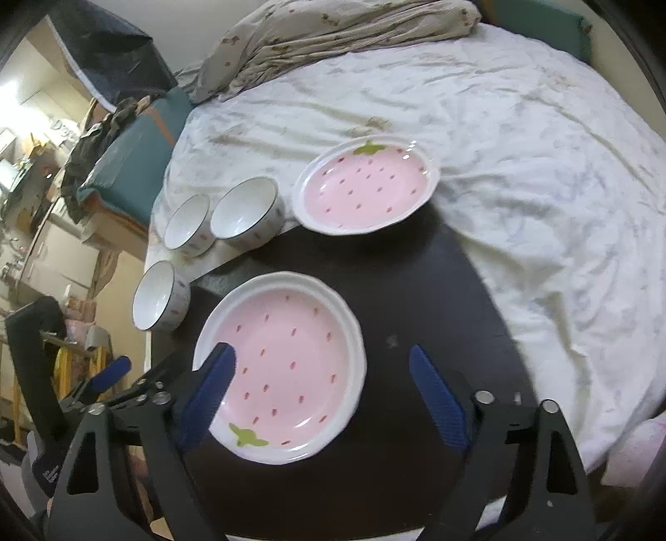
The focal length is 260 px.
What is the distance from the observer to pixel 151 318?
343mm

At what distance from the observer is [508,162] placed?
0.794ft

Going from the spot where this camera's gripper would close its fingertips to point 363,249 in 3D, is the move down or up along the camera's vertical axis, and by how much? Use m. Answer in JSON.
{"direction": "up", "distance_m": 0.069}

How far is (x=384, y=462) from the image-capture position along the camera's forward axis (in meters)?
0.187

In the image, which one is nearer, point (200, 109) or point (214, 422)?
point (214, 422)

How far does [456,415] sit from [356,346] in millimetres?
145

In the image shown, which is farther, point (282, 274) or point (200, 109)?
point (200, 109)

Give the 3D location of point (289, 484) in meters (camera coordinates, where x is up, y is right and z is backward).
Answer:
(-0.218, -0.035, -0.203)

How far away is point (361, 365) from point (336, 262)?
13.6 cm

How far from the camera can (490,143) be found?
0.264 m

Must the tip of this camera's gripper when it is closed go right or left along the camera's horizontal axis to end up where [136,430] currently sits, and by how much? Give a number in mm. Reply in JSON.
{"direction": "left", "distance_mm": 58}

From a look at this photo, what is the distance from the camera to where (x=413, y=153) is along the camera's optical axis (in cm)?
31.3

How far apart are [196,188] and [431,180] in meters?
0.476

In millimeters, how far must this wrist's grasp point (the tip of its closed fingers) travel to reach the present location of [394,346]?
128

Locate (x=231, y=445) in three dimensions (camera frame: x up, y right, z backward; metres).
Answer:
(-0.164, -0.089, -0.198)

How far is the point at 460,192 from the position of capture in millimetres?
264

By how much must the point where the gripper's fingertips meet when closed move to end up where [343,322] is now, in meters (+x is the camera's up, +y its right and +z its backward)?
(-0.003, 0.017, -0.095)

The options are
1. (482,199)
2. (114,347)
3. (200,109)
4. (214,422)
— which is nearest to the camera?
(214,422)

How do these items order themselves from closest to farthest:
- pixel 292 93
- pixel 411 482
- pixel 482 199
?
pixel 411 482, pixel 482 199, pixel 292 93

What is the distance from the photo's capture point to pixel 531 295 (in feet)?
0.621

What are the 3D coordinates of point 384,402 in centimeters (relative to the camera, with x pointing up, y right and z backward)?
(-11.6, 5.7, -21.3)

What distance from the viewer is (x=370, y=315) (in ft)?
0.840

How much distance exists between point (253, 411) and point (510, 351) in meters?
0.263

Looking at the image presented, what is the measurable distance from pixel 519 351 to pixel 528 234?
0.121m

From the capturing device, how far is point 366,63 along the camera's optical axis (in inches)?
19.76

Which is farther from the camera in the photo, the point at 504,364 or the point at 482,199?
the point at 482,199
